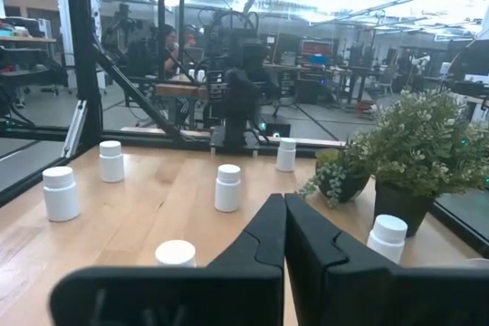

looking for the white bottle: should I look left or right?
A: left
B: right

A: left

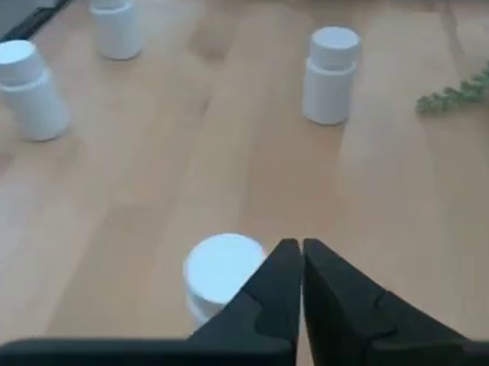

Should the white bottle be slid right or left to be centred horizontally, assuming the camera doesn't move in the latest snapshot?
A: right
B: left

B: left

